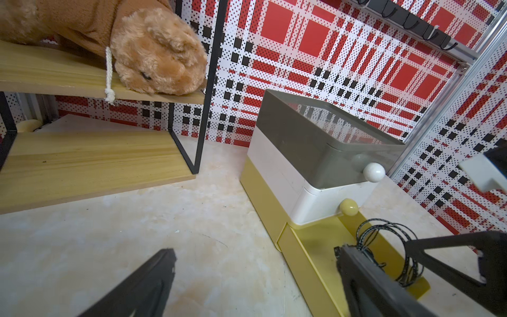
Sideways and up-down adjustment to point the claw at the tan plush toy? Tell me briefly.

Just 121 millimetres to the left and 99 millimetres up.

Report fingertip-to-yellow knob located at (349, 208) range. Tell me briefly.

255 millimetres away.

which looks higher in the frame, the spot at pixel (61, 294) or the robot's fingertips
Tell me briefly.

The robot's fingertips are higher in the frame.

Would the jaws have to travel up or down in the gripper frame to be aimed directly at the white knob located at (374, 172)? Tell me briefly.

It's down.

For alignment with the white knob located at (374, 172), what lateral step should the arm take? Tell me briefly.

172 millimetres to the right.

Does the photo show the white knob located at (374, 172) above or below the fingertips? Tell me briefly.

The white knob located at (374, 172) appears above the fingertips in the photo.

